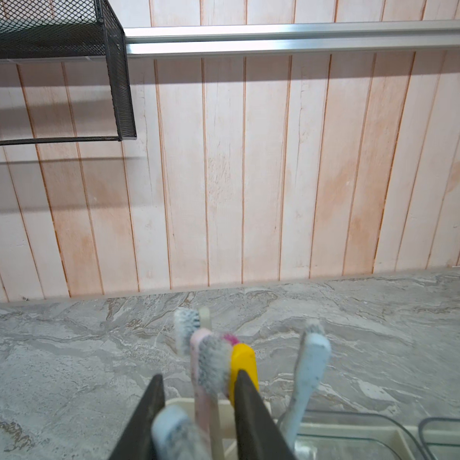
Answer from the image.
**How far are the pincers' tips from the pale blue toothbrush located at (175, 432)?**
1.2 in

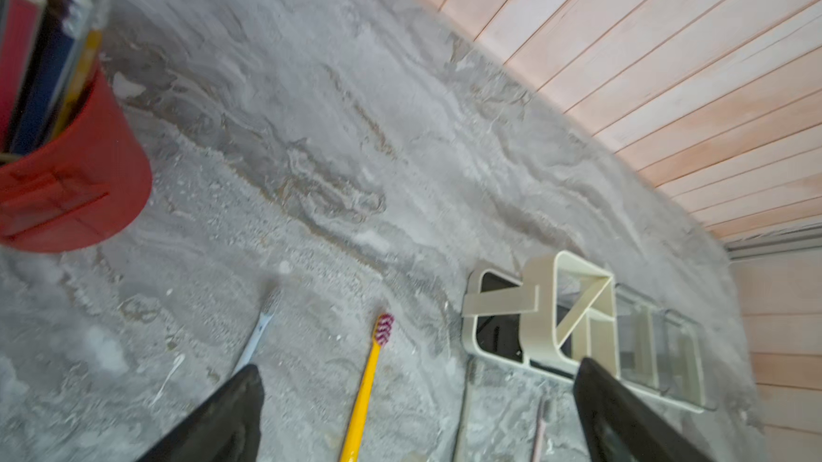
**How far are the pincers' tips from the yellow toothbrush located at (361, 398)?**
7.6 in

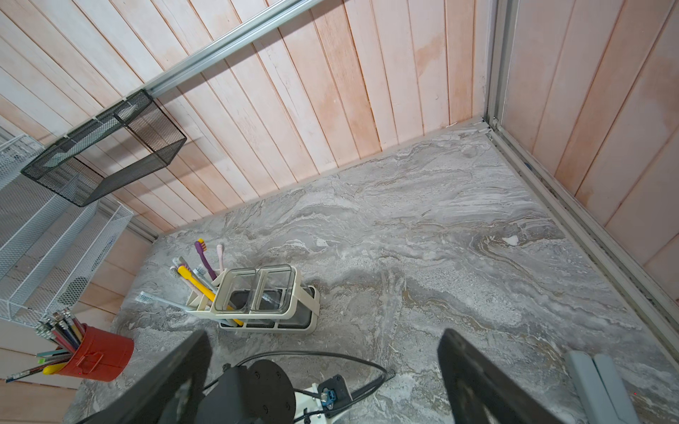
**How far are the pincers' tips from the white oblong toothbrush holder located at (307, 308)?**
14.3 in

